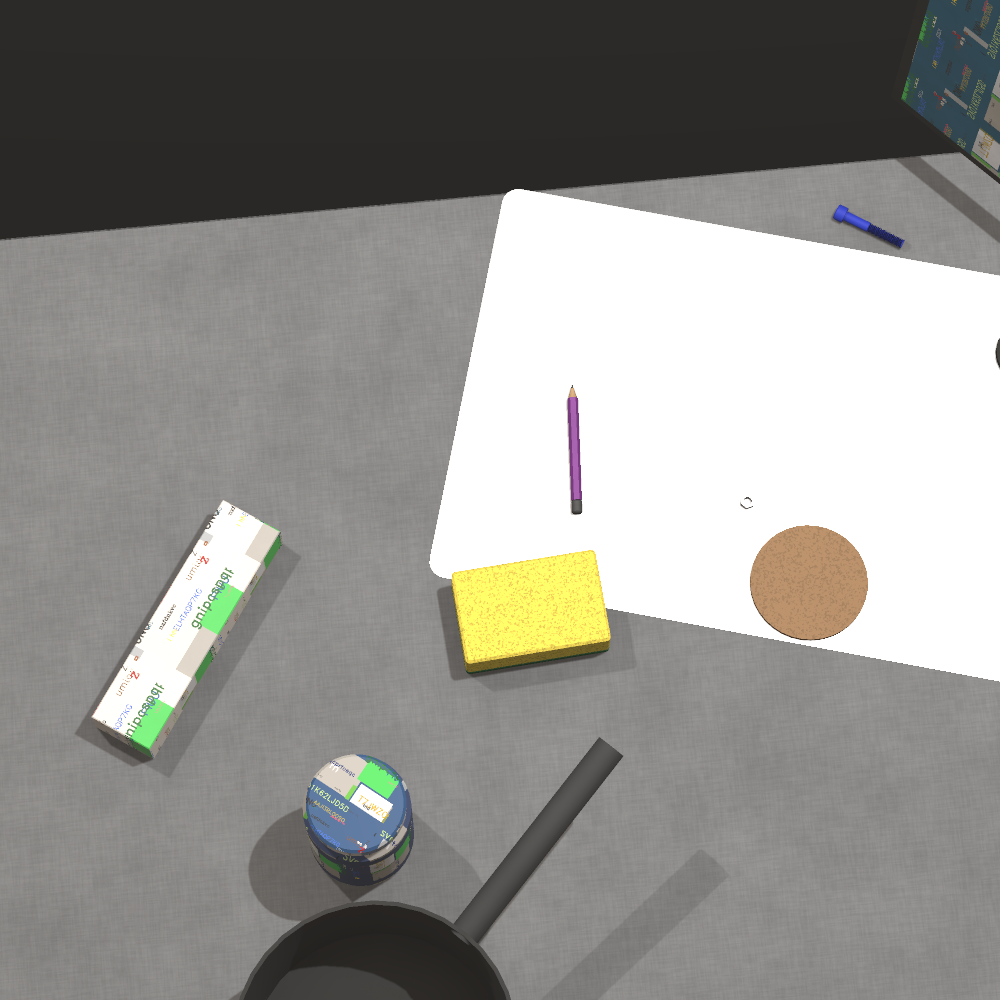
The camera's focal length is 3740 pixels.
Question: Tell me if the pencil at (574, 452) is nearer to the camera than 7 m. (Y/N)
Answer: Y

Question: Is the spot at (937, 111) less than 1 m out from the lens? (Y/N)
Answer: N

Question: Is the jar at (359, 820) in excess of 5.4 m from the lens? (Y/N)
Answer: N

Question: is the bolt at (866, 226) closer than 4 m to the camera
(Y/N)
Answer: Y

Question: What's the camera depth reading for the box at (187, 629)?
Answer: approximately 2.77 m

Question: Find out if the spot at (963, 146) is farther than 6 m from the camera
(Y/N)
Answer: N

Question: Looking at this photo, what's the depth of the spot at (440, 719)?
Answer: approximately 2.79 m

